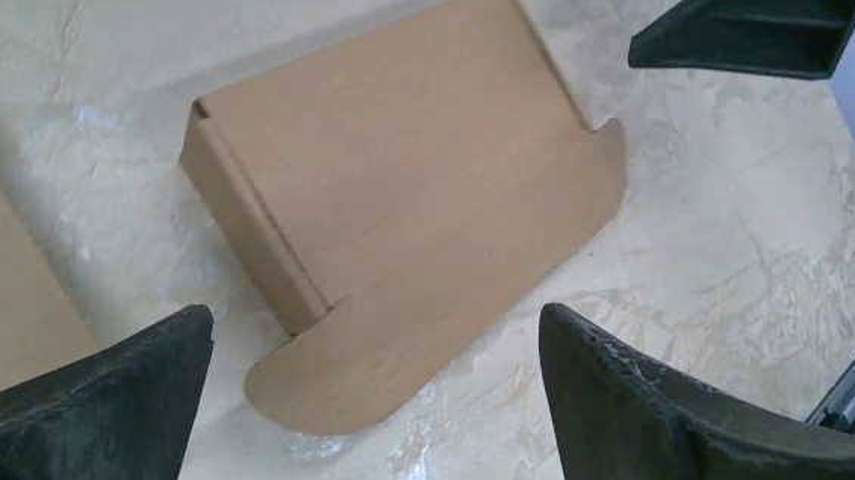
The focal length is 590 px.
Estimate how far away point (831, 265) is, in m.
0.495
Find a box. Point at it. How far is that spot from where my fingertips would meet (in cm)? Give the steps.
Where the fingertips would meet: pixel (374, 319), depth ~ 14.8 cm
Box: pixel (397, 180), depth ~ 24.5 cm
Forward = object depth - fingertip depth = 24.5 - 14.8 = 9.7 cm
Right of the fingertips ~ 0.4 cm
Down from the fingertips ~ -4.1 cm
Distance = sqrt(forward**2 + right**2 + down**2) = sqrt(9.7**2 + 0.4**2 + (-4.1)**2) = 10.5 cm
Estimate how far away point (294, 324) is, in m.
0.239
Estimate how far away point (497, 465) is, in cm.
29.8
